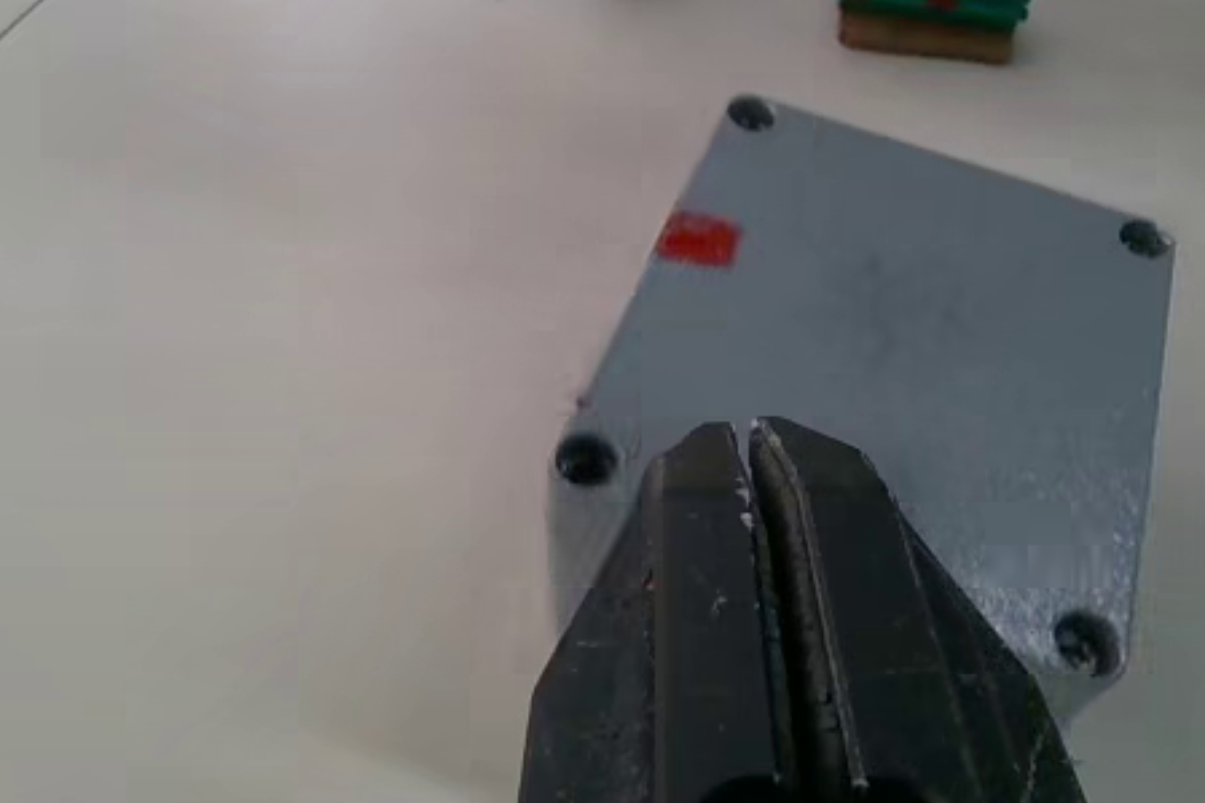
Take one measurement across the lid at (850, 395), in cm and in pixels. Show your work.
Real span ≈ 6.7 cm
Edges: (606, 350), (1152, 452)
Apparent span = √((1152 − 606)² + (452 − 350)²) = 555 px
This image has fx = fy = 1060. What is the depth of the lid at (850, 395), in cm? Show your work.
Depth = focal length × real span / apparent span = 1060 × 6.7 / 555 = 12.8 cm
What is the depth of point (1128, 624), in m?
0.112
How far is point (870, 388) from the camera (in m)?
0.125
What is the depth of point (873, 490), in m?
0.080
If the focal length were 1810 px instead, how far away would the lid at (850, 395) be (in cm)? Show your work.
Depth = focal length × real span / apparent span = 1810 × 6.7 / 555 = 21.9 cm
